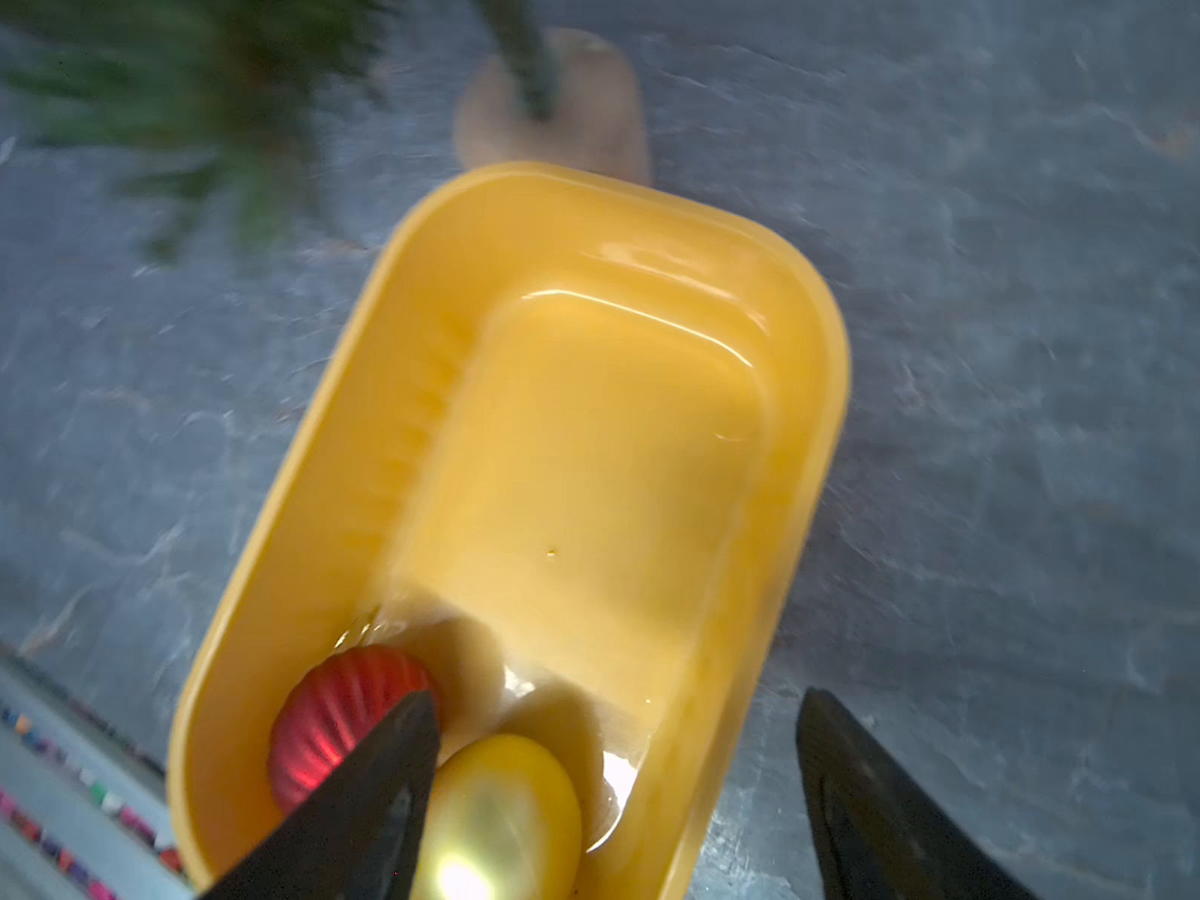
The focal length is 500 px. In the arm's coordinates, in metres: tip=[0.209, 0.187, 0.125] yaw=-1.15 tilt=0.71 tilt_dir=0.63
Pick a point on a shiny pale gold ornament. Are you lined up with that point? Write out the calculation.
Shiny pale gold ornament: pixel (500, 848)
Where the gripper would land, going straight down: (664, 641)
Offset right in the image ≈ -0.048 m
Offset up in the image ≈ -0.053 m
Image right, in the arm's axes = (cos(yaw), sin(yaw)) = (cos(-1.15), sin(-1.15)) = (0.408, -0.913)
Image up, in the arm's axes = (-sin(yaw), cos(yaw)) = (0.913, 0.408)
Move = offset right × image right + offset up × image up = -0.048 × (0.408, -0.913) + (-0.053) × (0.913, 0.408) = (-0.068, 0.022) m
New position = tip + move = (0.209, 0.187) + (-0.068, 0.022) = (0.141, 0.209) m
Distance to move = √((-0.068)² + 0.022²) = 0.071 m
Lined up (within 0.02 m)? 0.071 ≥ 0.02, so no
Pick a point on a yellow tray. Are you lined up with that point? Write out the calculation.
Yellow tray: pixel (550, 482)
Where the gripper would land, going straight down: (664, 641)
Offset right in the image ≈ -0.049 m
Offset up in the image ≈ 0.060 m
Image right, in the arm's axes = (cos(yaw), sin(yaw)) = (cos(-1.15), sin(-1.15)) = (0.408, -0.913)
Image up, in the arm's axes = (-sin(yaw), cos(yaw)) = (0.913, 0.408)
Move = offset right × image right + offset up × image up = -0.049 × (0.408, -0.913) + 0.060 × (0.913, 0.408) = (0.035, 0.069) m
New position = tip + move = (0.209, 0.187) + (0.035, 0.069) = (0.244, 0.256) m
Distance to move = √(0.035² + 0.069²) = 0.077 m
Lined up (within 0.02 m)? 0.077 ≥ 0.02, so no
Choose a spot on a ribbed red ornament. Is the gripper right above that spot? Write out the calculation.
Ribbed red ornament: pixel (346, 695)
Where the gripper would land, going straight down: (664, 641)
Offset right in the image ≈ -0.107 m
Offset up in the image ≈ -0.014 m
Image right, in the arm's axes = (cos(yaw), sin(yaw)) = (cos(-1.15), sin(-1.15)) = (0.408, -0.913)
Image up, in the arm's axes = (-sin(yaw), cos(yaw)) = (0.913, 0.408)
Move = offset right × image right + offset up × image up = -0.107 × (0.408, -0.913) + (-0.014) × (0.913, 0.408) = (-0.056, 0.092) m
New position = tip + move = (0.209, 0.187) + (-0.056, 0.092) = (0.153, 0.279) m
Distance to move = √((-0.056)² + 0.092²) = 0.108 m
Lined up (within 0.02 m)? 0.108 ≥ 0.02, so no
